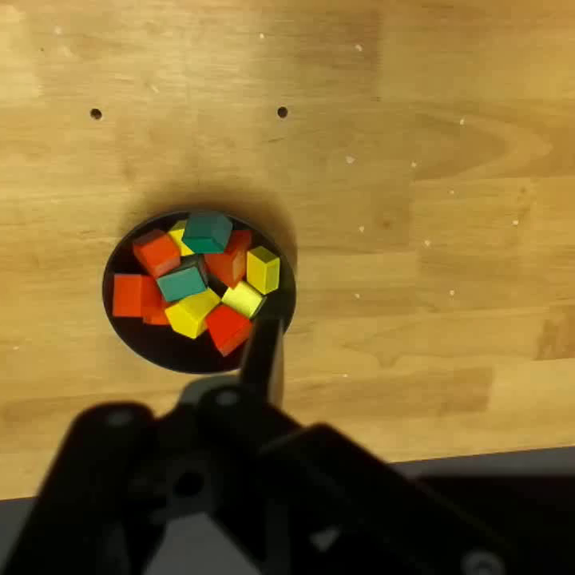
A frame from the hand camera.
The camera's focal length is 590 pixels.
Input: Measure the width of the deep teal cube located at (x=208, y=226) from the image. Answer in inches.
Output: 1.6
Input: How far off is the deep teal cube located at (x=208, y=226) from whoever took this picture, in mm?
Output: 532
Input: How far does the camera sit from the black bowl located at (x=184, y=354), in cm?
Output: 58.2
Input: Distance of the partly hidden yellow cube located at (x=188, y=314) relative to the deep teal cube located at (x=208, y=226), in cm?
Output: 8.8
